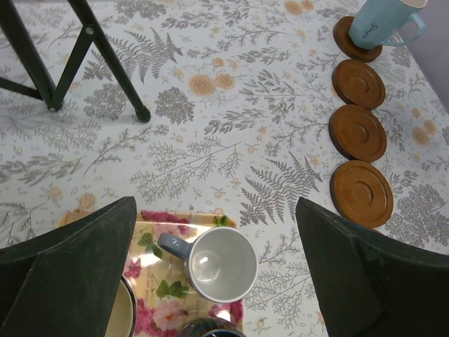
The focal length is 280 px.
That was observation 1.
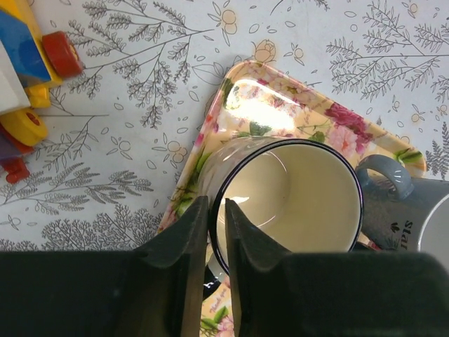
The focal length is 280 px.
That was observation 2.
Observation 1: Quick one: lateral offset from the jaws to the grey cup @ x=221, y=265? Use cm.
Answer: 0.4 cm right
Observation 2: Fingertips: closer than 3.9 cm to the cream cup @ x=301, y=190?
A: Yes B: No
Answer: B
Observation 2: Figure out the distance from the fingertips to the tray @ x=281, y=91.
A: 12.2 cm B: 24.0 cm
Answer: A
